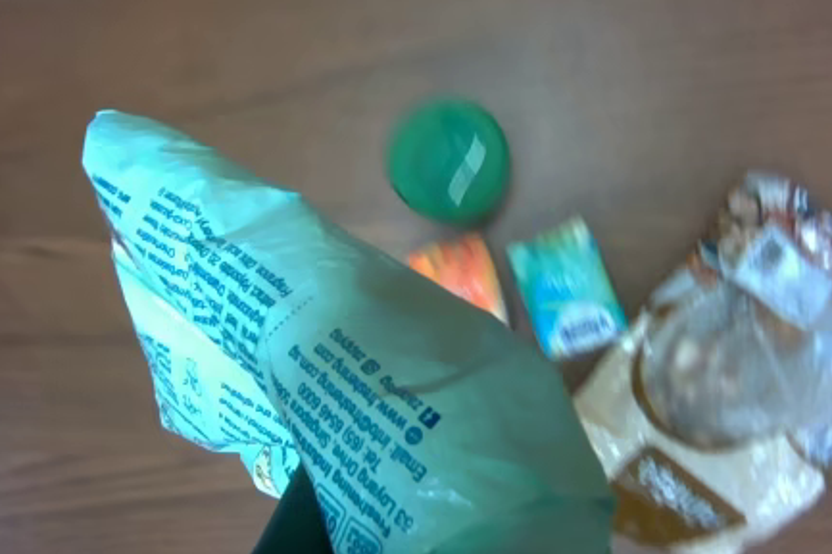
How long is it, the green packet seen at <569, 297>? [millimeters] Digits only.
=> 75
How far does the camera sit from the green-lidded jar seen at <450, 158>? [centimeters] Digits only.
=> 33.2
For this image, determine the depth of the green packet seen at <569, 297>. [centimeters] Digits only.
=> 37.4
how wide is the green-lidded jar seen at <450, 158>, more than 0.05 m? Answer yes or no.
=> Yes
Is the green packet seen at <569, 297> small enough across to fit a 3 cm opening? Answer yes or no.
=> No
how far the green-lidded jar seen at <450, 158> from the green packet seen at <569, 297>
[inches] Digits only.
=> 4.6
